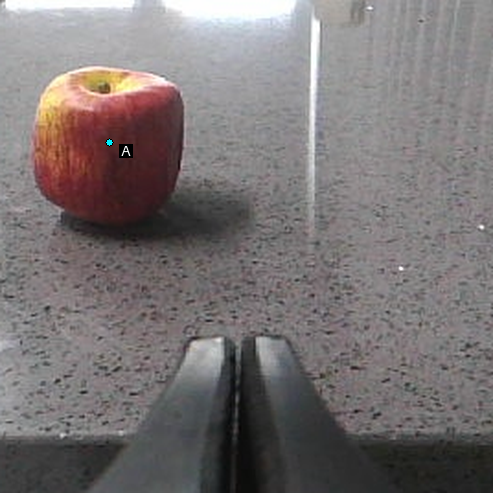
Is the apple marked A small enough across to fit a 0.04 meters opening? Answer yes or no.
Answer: no
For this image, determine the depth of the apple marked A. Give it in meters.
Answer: 0.392
